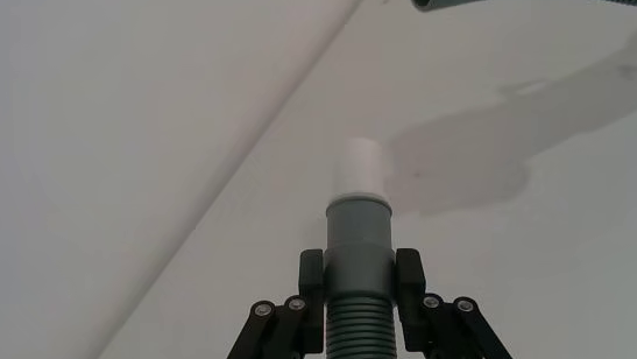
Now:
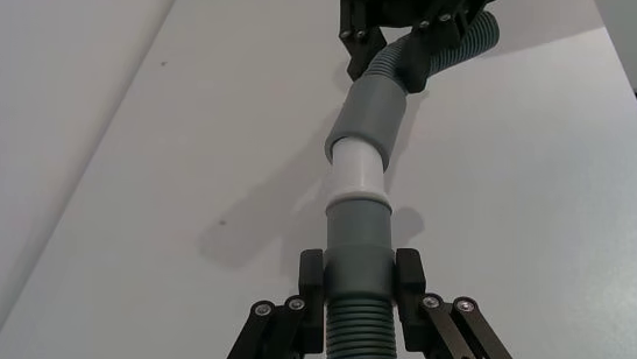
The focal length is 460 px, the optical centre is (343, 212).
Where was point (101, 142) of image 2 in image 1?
[316, 72]
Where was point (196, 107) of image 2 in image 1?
[411, 52]
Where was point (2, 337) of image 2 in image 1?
[209, 230]
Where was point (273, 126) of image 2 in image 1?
[491, 85]
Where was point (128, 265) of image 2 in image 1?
[324, 194]
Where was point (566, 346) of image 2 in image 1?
out of view
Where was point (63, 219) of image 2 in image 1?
[272, 138]
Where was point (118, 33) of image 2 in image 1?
out of view
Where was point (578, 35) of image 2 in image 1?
out of view
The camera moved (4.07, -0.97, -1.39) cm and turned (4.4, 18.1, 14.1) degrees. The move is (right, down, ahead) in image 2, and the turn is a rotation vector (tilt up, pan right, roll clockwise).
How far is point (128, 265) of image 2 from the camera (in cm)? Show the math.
Same point in image 1: (324, 194)
Lens distortion: small
Without the rotation = (324, 194) rotated by (-4.4, -18.1, -14.1) degrees = (173, 254)
Shift in x = 173 − 128 = 45 px
Pixels from centre = 173 − 343 = -170 px
Depth = (focal length × move right − pixels from centre × move ahead) ÷ shift = (460 × 4.07 − (-170) × (-1.39)) ÷ 45 = (1872.2 − 236.3) ÷ 45 = 1635.9 ÷ 45 = 36.4 cm
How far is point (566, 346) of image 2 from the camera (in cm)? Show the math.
Same point in image 1: out of view, so can't triangulate
Depth by eye ≈ 26.3 cm
